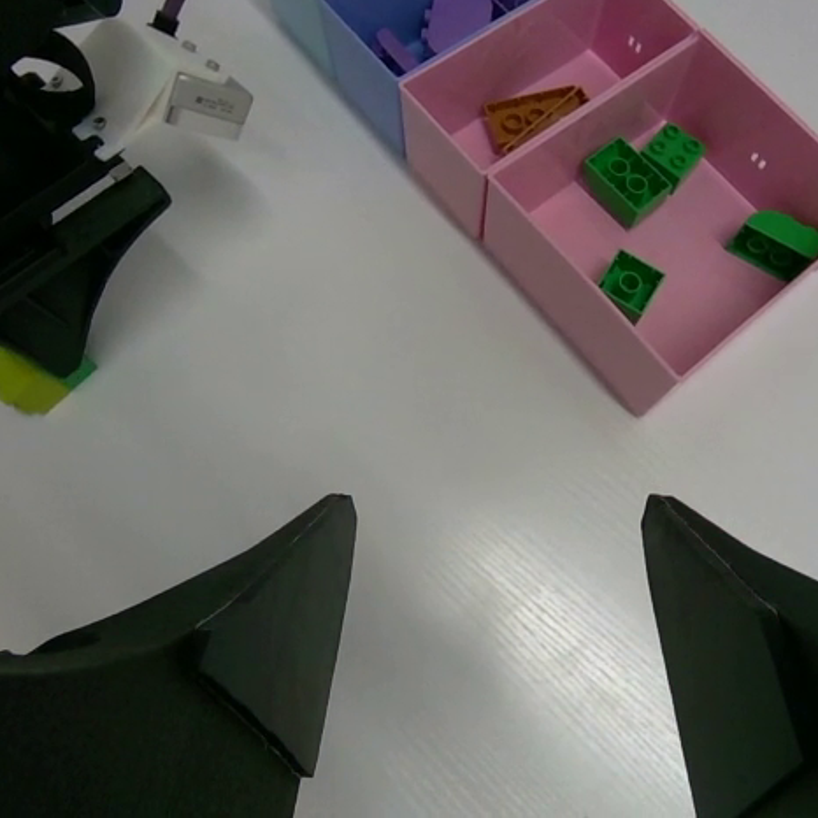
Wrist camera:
<question>Scanning this photo from top to bottom, which do you reach first, the green-yellow lego @ (28,388) or the green brick @ (629,186)?</question>
<answer>The green brick.</answer>
<question>If a scanner moves across this frame left to right, which of the green brick @ (629,186) or the green-yellow lego @ (28,388) gets scanned earlier?</question>
<answer>The green-yellow lego.</answer>
<question>With y measured upward from the image's bottom edge, is the y of the green brick @ (629,186) greater than the y of the green-yellow lego @ (28,388)?</question>
<answer>Yes.</answer>
<question>Would shifting the gripper to the right, as the camera sees it, shrink its sideways misalignment with the green-yellow lego @ (28,388)?</question>
<answer>No.</answer>
